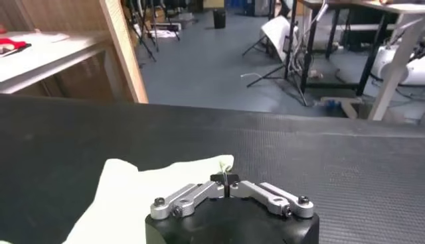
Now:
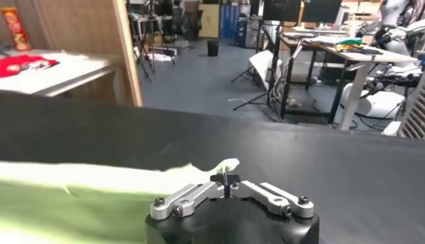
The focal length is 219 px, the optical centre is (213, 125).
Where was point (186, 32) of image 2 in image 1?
[190, 3]
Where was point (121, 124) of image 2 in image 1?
[84, 138]
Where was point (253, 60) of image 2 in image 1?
[266, 29]
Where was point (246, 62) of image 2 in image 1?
[257, 32]
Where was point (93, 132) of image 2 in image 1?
[36, 156]
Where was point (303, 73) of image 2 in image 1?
[322, 39]
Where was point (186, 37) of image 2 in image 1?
[190, 9]
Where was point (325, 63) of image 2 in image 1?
[348, 26]
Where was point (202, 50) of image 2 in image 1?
[208, 22]
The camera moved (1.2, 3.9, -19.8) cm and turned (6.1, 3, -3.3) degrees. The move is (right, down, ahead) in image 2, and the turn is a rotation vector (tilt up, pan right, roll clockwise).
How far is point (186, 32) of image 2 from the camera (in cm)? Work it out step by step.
In image 1: (190, 3)
Lens distortion: small
Without the rotation = (190, 3) rotated by (-6.1, -3, 3.3) degrees = (186, 30)
Parallax in y = 30 − 32 = -2 px, too small to triangulate
Depth by eye ≈ 648.5 cm
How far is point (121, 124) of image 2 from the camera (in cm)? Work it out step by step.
In image 1: (84, 138)
Lens distortion: small
Without the rotation = (84, 138) rotated by (-6.1, -3, 3.3) degrees = (65, 154)
Parallax in x = 65 − 121 = -56 px
Pixels from centre = 65 − 213 = -148 px
Depth = (focal length × move right − pixels from centre × move ahead) ÷ parallax = (219 × 1.2 − (-148) × (-19.8)) ÷ (-56) = (262.8 − 2930.4) ÷ (-56) = -2667.6 ÷ (-56) = 47.6 cm
